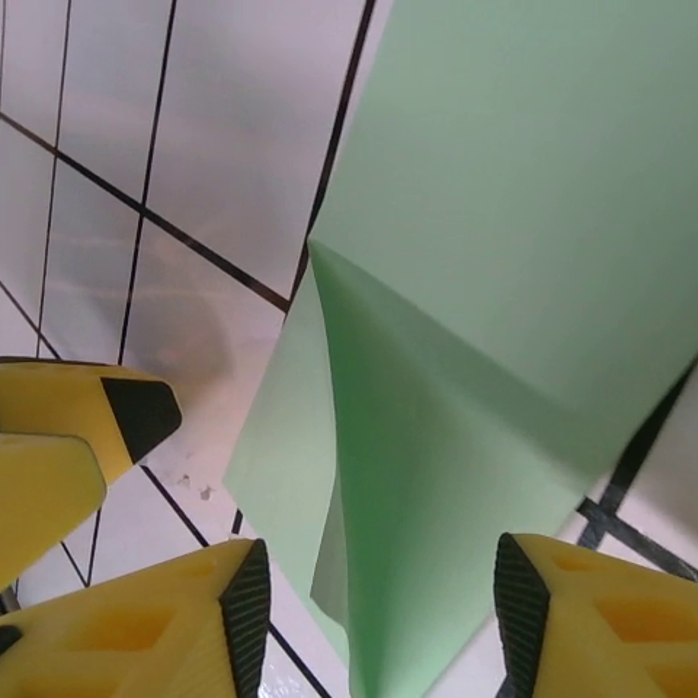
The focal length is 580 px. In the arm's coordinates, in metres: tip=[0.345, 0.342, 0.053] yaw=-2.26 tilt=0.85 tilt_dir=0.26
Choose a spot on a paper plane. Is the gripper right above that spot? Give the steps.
Paper plane: at (560, 189)
Where the gripper would land: (512, 512)
Offset right in the picture ≈ 0.013 m
Offset up in the picture ≈ 0.065 m
Picture right, in the arm's axes = (cos(yaw), sin(yaw)) = (cos(-2.26), sin(-2.26)) = (-0.636, -0.772)
Picture up, in the arm's axes = (-sin(yaw), cos(yaw)) = (0.772, -0.636)
Move = offset right × picture right + offset up × picture up = 0.013 × (-0.636, -0.772) + 0.065 × (0.772, -0.636) = (0.042, -0.051) m
New position = tip + move = (0.345, 0.342) + (0.042, -0.051) = (0.387, 0.291) m
Length of the move = √(0.042² + (-0.051)²) = 0.066 m
Lined up (within 0.02 m)? 0.066 ≥ 0.02, so no
